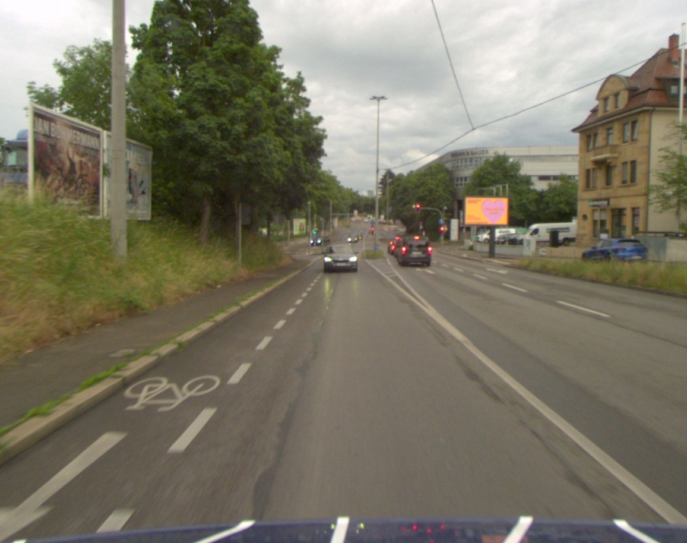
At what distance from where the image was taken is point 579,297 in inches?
630

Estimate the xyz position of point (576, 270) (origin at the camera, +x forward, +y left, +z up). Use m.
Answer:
(23.01, -9.86, 0.11)

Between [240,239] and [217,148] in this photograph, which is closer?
[217,148]

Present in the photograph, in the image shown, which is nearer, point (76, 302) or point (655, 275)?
point (76, 302)

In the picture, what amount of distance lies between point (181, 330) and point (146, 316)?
1.12 metres

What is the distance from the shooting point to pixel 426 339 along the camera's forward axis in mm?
9305

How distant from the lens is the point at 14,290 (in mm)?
8546

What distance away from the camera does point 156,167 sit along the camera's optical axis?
2149cm

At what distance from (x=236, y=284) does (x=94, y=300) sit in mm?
9480

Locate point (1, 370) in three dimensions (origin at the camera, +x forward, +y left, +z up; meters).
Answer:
(6.67, 4.19, -1.19)

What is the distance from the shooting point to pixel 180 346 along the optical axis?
28.2 feet

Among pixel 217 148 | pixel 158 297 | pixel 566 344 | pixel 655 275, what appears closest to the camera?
pixel 566 344

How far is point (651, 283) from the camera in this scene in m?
16.8

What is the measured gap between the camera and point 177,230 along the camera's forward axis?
21444mm

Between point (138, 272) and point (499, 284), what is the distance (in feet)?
45.8

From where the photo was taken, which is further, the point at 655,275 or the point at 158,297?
the point at 655,275

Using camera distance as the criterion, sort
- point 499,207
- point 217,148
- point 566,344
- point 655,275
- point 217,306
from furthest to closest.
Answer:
point 499,207, point 217,148, point 655,275, point 217,306, point 566,344

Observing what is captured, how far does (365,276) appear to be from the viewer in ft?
84.6

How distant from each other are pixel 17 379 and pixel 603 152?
46.7 metres

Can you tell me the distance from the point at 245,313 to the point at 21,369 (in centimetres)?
647

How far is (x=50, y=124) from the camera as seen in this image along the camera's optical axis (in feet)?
45.4

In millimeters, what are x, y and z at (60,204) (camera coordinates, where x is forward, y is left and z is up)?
(14527, 7648, 1825)

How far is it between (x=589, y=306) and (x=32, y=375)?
12609mm
